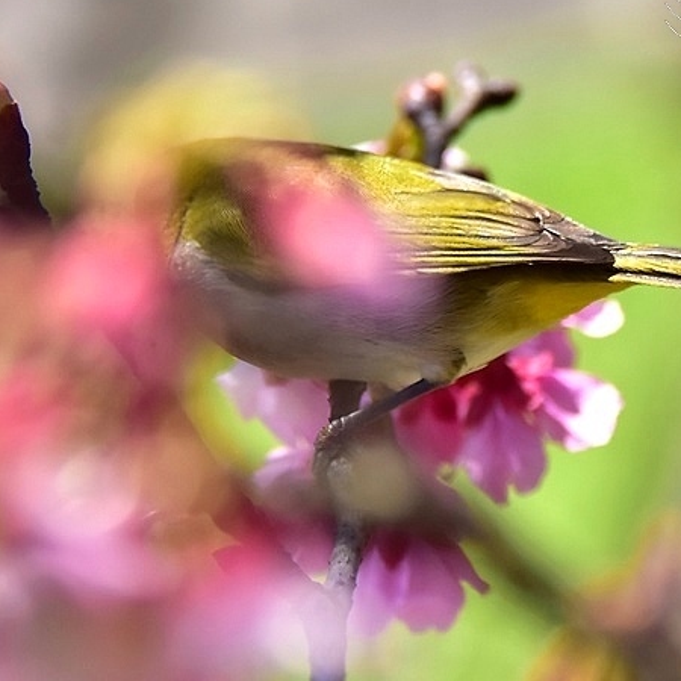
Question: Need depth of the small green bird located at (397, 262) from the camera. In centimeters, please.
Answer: 28.9 cm

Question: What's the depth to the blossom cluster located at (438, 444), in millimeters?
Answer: 327 mm

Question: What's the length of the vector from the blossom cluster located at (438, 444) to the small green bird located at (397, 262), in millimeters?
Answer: 47 mm

